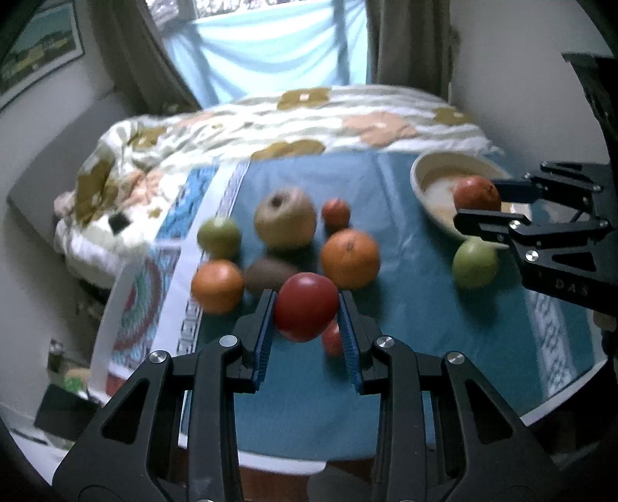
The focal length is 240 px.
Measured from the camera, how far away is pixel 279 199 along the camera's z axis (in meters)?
0.260

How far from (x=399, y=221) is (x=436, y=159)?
14.6cm

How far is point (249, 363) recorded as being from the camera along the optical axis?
2.75 inches

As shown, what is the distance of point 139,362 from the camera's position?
0.660 feet

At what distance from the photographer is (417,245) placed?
0.265 m

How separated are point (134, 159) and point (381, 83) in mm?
1437

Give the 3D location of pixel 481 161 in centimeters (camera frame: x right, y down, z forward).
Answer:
(29.7, -12.8, 31.0)

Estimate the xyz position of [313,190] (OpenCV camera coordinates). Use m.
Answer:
(0.009, -0.068, 0.347)

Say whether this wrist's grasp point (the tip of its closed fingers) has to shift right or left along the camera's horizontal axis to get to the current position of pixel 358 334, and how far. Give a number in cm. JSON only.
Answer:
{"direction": "right", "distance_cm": 1.9}

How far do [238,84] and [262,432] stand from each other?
1.732 meters

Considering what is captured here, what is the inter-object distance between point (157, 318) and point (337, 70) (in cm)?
163.0

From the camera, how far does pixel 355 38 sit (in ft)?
3.589

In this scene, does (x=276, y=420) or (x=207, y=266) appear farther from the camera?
(x=207, y=266)

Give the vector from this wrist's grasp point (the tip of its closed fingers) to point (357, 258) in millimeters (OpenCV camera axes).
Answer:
(46, -15, 84)

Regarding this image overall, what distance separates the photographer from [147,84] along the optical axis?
3.616ft

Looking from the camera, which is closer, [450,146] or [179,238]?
[179,238]

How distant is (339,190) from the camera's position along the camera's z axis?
0.341m

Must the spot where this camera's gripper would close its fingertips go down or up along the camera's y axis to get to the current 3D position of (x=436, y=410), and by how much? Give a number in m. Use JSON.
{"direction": "down", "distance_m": 0.022}

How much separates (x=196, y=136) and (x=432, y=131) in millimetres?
1011

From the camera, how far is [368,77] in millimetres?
1256

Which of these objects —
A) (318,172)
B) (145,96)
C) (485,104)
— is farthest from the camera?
(145,96)

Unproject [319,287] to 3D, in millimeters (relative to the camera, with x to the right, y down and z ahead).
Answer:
(5, 23, 107)

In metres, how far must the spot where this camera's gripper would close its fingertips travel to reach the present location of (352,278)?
0.097

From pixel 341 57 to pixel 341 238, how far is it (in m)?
1.532

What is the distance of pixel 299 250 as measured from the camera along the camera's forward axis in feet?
0.926

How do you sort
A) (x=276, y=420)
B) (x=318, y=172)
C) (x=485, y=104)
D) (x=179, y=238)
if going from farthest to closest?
(x=485, y=104) > (x=318, y=172) > (x=179, y=238) > (x=276, y=420)

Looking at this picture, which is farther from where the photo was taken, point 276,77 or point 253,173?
point 276,77
